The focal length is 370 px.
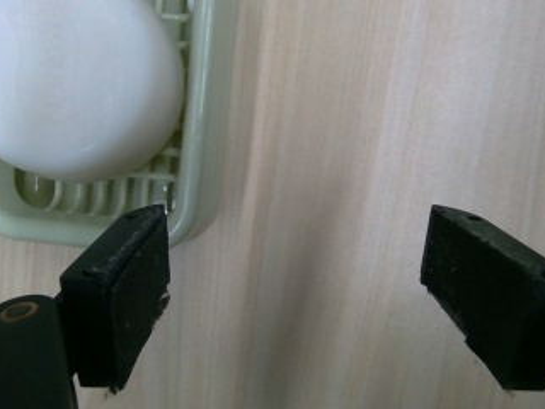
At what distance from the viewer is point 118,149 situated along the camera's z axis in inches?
4.20

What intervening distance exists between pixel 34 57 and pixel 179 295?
4.10 inches

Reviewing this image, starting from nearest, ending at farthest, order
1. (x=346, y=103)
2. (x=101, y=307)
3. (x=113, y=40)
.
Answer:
(x=101, y=307) < (x=113, y=40) < (x=346, y=103)

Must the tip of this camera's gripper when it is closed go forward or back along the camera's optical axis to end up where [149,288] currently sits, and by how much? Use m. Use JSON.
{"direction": "back", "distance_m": 0.032}

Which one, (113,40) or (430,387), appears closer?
(113,40)

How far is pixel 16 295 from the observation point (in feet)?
0.539

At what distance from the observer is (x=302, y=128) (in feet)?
0.499

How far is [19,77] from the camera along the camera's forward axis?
10.2 centimetres

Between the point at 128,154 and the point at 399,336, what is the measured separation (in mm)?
131

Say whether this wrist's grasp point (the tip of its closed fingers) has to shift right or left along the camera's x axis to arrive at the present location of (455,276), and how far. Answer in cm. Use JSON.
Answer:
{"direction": "right", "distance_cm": 3.5}

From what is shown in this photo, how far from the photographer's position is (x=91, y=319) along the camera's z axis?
0.066 metres

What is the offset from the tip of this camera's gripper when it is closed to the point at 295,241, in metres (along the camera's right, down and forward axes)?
(0.003, 0.008, 0.043)

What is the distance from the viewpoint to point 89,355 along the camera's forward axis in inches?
2.68

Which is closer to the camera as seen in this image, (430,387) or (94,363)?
(94,363)

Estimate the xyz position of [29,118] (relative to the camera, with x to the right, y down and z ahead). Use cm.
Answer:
(-6.9, -2.5, 10.3)

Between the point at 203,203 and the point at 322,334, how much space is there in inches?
3.10

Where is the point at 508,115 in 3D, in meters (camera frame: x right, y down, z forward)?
(0.094, -0.036, 0.149)

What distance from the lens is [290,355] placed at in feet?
0.532

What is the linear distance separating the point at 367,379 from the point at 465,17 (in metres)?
0.155

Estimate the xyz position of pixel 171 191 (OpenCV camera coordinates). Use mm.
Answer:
(-38, -5, 138)

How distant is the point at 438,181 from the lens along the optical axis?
152 millimetres

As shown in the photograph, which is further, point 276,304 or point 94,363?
point 276,304

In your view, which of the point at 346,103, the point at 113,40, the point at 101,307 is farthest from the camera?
the point at 346,103

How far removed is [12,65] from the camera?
10.2 cm

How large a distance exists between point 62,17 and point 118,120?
3.1 cm

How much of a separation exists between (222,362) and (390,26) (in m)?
0.158

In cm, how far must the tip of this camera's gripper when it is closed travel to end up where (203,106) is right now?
5.0
